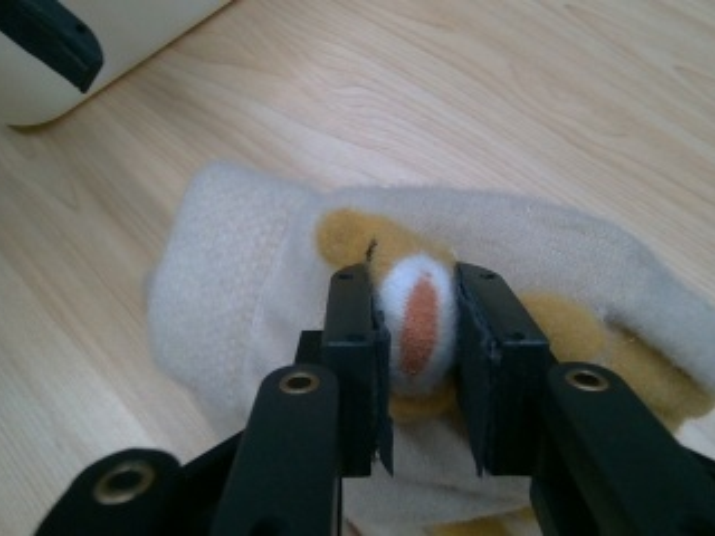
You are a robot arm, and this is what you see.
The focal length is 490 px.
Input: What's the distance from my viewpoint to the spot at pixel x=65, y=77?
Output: 17.4 centimeters
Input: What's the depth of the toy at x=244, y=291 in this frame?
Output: 14.5 centimeters
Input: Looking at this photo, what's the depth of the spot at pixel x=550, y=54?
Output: 28.2 centimeters
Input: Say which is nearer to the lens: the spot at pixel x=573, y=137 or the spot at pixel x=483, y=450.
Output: the spot at pixel x=483, y=450
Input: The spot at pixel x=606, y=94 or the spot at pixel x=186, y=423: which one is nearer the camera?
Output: the spot at pixel x=186, y=423
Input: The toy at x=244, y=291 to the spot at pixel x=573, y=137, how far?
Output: 20.3 centimeters
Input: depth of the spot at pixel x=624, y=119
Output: 26.0 centimeters
